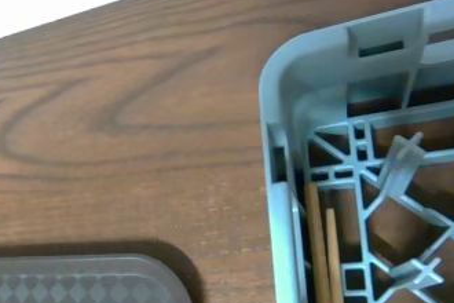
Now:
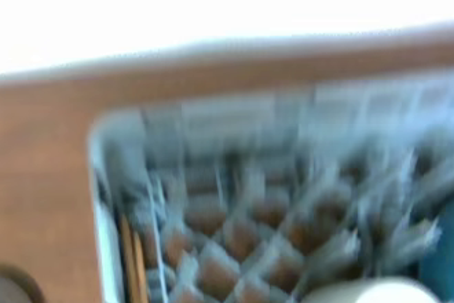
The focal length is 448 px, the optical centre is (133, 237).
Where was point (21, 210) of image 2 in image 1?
[175, 172]
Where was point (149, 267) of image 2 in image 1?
[347, 259]
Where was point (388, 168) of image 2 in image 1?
out of view
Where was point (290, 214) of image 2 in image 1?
out of view
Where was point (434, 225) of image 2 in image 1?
out of view
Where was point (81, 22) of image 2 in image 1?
out of view
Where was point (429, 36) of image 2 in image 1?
out of view
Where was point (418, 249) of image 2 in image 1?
out of view
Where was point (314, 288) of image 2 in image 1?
out of view
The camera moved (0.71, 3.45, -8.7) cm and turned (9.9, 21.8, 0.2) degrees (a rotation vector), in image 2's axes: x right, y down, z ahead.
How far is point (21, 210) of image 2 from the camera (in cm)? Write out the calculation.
In image 1: (175, 172)
Lens distortion: small
Corrected for the turn = (175, 172) rotated by (-9.9, -21.8, -0.2) degrees = (1, 250)
Shift in y = 250 - 210 = 40 px
Pixels from centre = 250 - 237 = 13 px
Depth = (focal length * move down - pixels from centre * move ahead) / shift = (448 * 3.45 - 13 * (-8.7)) / 40 = (1545.6 - (-113.1)) / 40 = 1658.7 / 40 = 41.5 cm
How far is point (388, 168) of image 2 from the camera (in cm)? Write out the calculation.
In image 1: out of view, so can't triangulate
Depth ~ 38.9 cm
